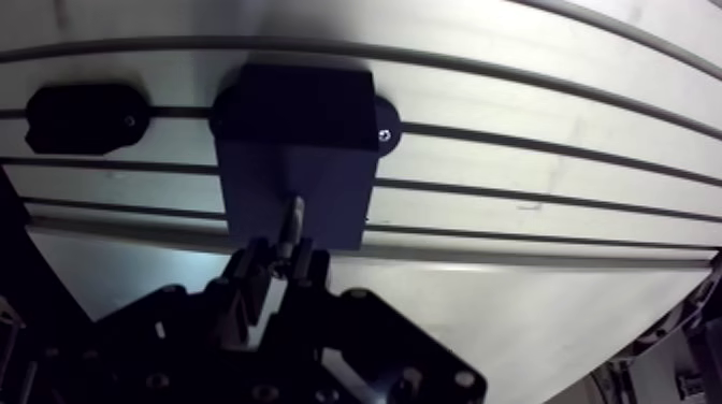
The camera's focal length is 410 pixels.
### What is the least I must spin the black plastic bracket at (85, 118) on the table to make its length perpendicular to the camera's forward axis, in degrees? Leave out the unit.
9

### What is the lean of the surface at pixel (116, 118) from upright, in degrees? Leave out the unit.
73

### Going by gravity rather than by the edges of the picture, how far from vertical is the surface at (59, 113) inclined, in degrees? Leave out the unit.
63

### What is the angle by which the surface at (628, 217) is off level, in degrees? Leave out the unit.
0

